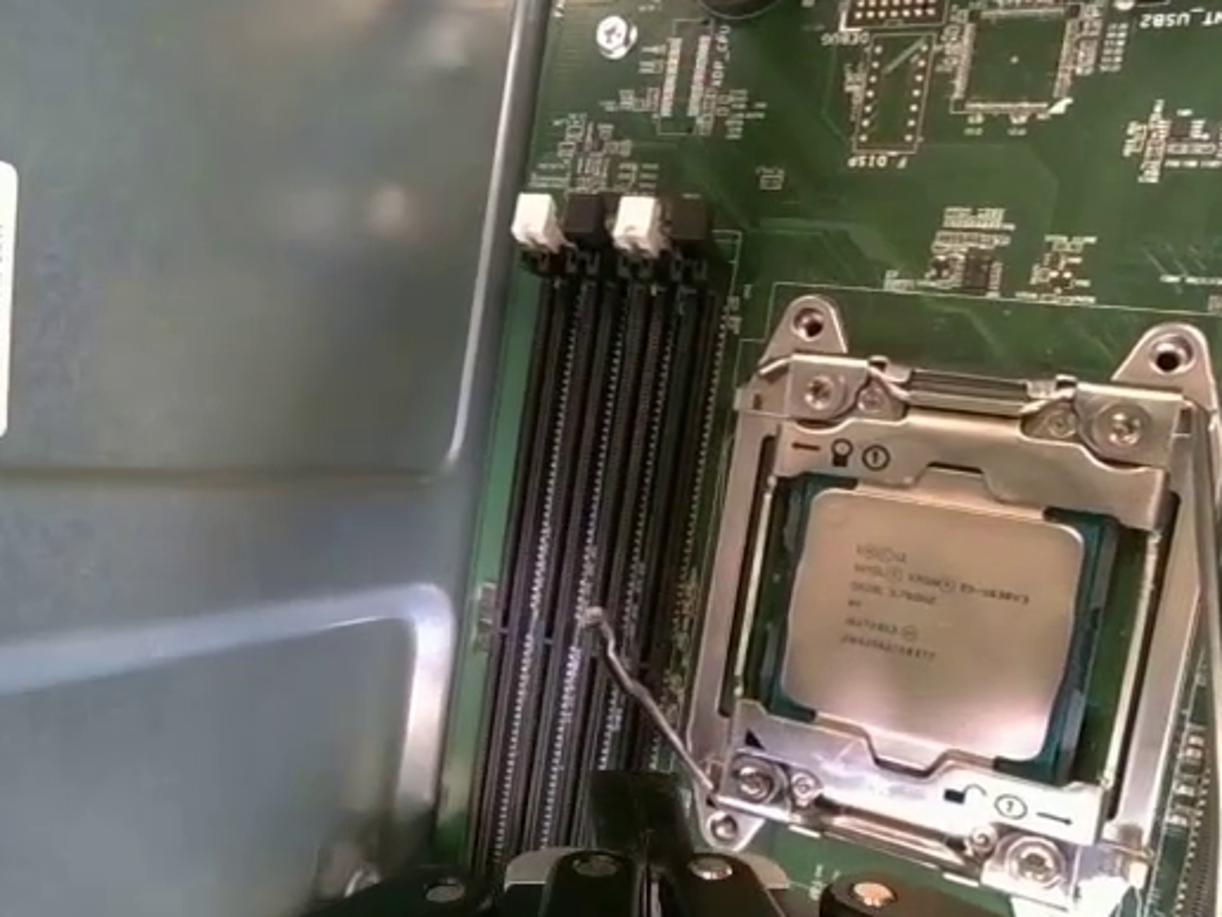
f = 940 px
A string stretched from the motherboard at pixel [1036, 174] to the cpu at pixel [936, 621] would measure 0.07 m.
